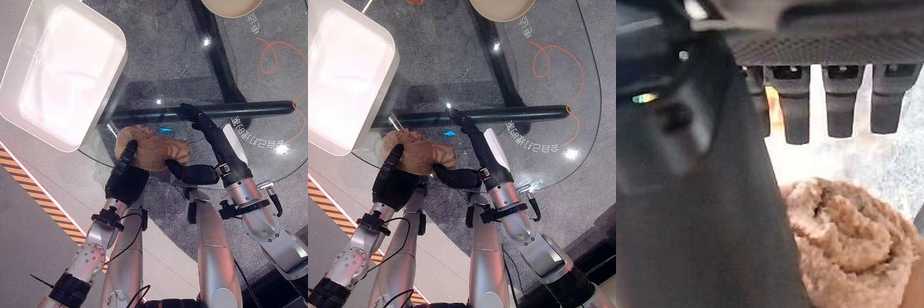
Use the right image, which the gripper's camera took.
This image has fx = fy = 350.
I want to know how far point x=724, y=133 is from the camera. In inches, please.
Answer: 2.5 inches
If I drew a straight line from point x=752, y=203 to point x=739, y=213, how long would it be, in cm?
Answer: 0.3 centimeters
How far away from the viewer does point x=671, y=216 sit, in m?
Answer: 0.064 meters
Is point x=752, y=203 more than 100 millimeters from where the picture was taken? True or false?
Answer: false
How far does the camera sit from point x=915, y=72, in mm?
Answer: 104 millimeters
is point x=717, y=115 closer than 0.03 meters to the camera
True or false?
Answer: false
